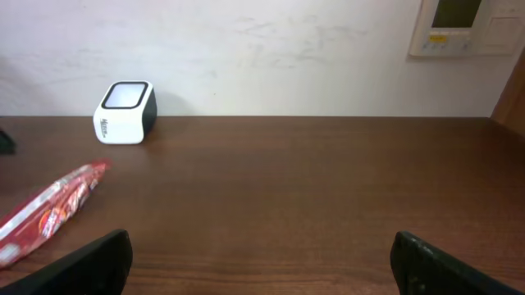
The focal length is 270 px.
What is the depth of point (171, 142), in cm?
51.7
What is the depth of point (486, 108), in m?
0.629
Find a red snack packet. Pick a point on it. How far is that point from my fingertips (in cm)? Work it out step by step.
Where the fingertips would meet: at (259, 244), depth ≈ 9.5 cm
Red snack packet: at (31, 222), depth ≈ 29.4 cm
Ahead = object depth - fingertip depth = 29.4 - 9.5 = 19.9 cm
Right of the fingertips ≈ -25.4 cm
Down from the fingertips ≈ 5.0 cm
Distance = sqrt(ahead^2 + right^2 + down^2) = sqrt(19.9^2 + (-25.4)^2 + 5.0^2) = 32.7 cm
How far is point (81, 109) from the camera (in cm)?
62.3
